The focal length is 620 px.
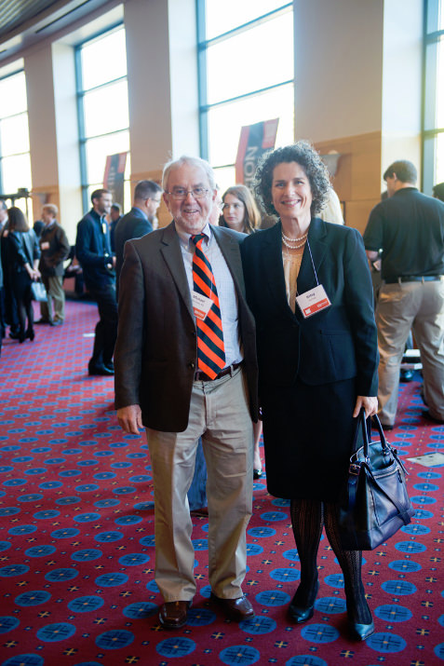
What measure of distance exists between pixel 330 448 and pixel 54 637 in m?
1.12

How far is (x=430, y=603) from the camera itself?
2195 mm

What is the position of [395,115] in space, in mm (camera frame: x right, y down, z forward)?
(1932, -2430, 6887)

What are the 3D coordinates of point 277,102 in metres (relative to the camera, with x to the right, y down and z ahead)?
(0.82, -3.36, 9.02)

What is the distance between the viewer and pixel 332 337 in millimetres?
1953

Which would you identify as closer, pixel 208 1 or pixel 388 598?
pixel 388 598

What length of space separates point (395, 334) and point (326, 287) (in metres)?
2.51

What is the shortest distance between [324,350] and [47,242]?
27.0ft

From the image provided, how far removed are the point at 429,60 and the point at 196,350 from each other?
6364 mm

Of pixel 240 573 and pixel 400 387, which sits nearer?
pixel 240 573

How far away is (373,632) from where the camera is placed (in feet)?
6.68

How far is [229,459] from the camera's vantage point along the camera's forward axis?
2.10 m

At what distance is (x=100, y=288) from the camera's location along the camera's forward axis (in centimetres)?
586

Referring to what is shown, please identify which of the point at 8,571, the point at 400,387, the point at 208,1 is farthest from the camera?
the point at 208,1

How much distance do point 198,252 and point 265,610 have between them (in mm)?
1279

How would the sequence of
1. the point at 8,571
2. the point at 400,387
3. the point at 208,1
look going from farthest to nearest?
the point at 208,1 → the point at 400,387 → the point at 8,571

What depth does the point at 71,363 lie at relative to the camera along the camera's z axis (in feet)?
22.7

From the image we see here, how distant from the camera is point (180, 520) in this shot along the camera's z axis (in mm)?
2074

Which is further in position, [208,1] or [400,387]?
[208,1]

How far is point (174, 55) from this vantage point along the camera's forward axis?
33.8 ft

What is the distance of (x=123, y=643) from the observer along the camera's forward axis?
202 cm

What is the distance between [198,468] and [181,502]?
0.91m

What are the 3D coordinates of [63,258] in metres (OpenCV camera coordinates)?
(-2.47, -1.16, 9.62)
